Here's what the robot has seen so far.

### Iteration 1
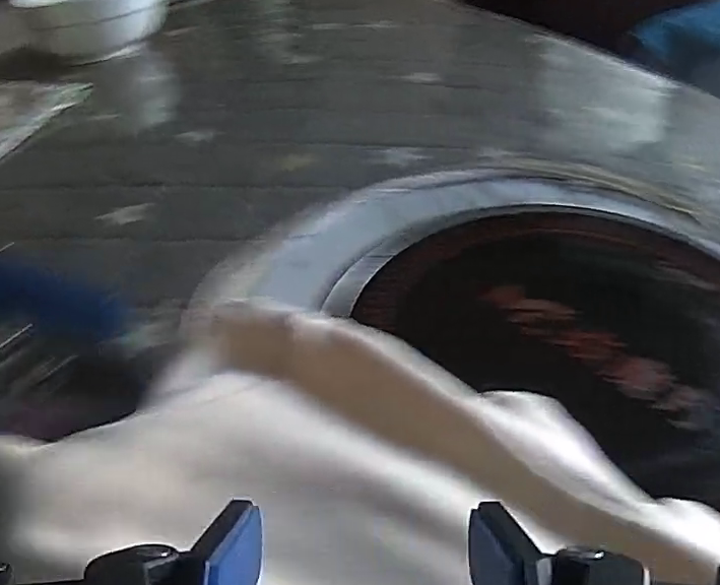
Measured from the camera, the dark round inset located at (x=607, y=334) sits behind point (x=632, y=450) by 5.3 centimeters.
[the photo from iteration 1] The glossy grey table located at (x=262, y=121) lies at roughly 47.8 centimeters from the camera.

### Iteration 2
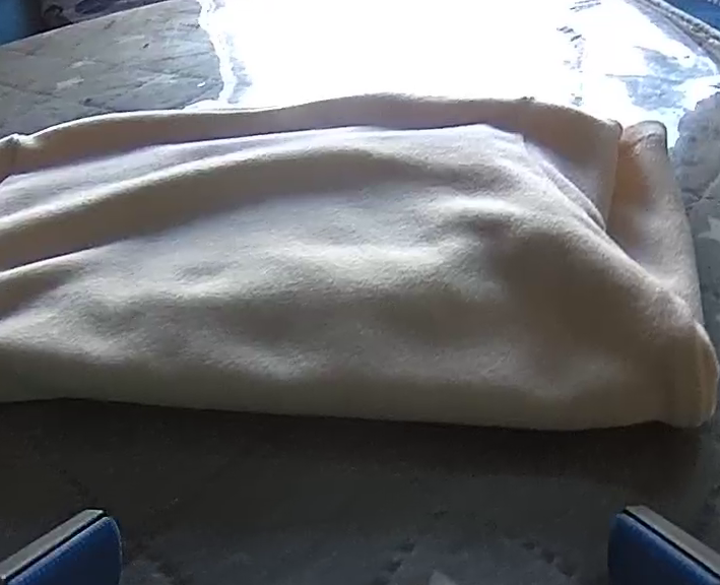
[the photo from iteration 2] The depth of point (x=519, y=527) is 16.0 centimeters.
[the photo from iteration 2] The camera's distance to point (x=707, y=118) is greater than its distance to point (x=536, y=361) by 13.8 centimeters.
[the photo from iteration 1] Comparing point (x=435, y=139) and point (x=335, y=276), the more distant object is point (x=435, y=139).
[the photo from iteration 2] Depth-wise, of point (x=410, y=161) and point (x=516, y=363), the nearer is point (x=516, y=363).
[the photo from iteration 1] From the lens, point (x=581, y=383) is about 29.4 centimeters away.
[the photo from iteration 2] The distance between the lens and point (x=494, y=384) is 17.6 centimeters.
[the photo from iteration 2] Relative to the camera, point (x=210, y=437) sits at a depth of 19.4 centimeters.
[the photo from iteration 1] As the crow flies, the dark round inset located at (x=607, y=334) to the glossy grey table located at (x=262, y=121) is 26.8 centimeters.
